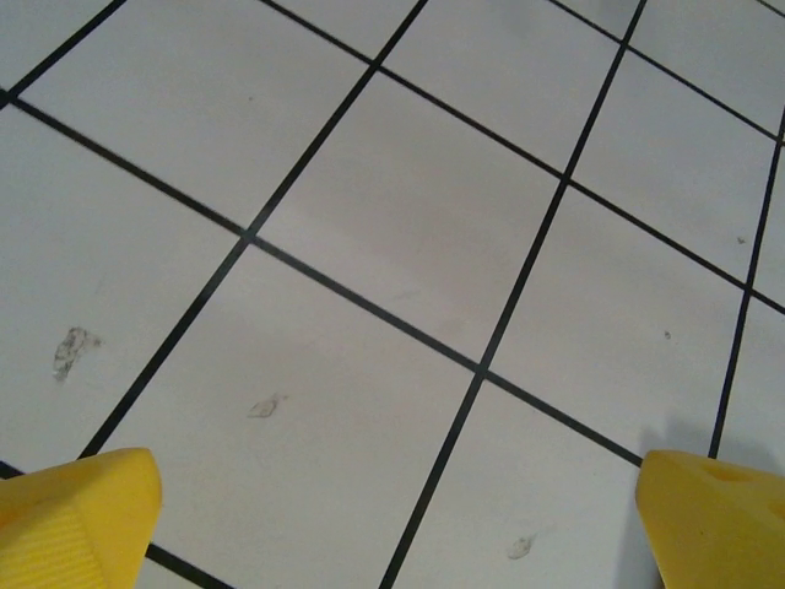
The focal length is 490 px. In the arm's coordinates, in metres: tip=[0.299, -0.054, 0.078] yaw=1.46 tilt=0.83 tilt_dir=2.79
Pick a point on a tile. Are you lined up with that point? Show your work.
Tile: pixel (211, 95)
Spot straight below the gripper: (340, 471)
Error right in the picture ≈ -0.057 m
Error up in the picture ≈ 0.142 m
Picture right, in the arm's axes = (cos(yaw), sin(yaw)) = (cos(1.46), sin(1.46)) = (0.111, 0.994)
Picture up, in the arm's axes = (-sin(yaw), cos(yaw)) = (-0.994, 0.111)
Move = error right × picture right + error up × picture up = -0.057 × (0.111, 0.994) + 0.142 × (-0.994, 0.111) = (-0.147, -0.041) m
Target = tip + move = (0.299, -0.054) + (-0.147, -0.041) = (0.152, -0.095) m
Length of the move = √((-0.147)² + (-0.041)²) = 0.153 m
Lined up (within 0.02 m)? 0.153 ≥ 0.02, so no
